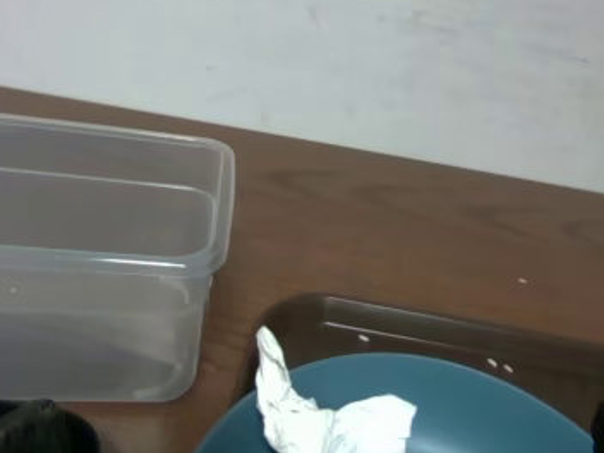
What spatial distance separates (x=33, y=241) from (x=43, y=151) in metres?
0.068

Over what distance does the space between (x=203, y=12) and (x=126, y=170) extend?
10.11 inches

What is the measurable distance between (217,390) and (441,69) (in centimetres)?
39.8

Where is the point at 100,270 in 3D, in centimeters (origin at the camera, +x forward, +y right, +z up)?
(23.3, -8.2, -1.8)

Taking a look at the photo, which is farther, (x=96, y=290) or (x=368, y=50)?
(x=368, y=50)

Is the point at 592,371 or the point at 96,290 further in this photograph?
the point at 592,371

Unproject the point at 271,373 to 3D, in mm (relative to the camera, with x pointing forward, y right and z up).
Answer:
(238, -12, -62)

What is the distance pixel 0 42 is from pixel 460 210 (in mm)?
488

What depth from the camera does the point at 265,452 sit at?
0.807 feet

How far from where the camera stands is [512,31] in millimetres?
530

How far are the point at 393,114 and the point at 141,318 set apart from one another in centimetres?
40.3

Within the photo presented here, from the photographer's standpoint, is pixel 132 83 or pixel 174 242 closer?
pixel 174 242

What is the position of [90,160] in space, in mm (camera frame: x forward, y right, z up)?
(354, -131, 41)

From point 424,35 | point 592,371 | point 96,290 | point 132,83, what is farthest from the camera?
point 132,83

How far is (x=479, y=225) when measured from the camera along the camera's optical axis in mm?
501

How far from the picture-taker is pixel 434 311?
1.213 ft

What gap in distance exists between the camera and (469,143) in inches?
23.28

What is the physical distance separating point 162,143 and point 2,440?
0.280 m

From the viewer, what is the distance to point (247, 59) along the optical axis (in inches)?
22.28

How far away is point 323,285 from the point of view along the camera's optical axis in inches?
15.51

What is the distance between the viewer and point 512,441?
26.0cm

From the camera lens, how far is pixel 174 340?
0.265m

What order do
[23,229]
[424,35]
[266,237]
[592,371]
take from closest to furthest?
[592,371]
[23,229]
[266,237]
[424,35]
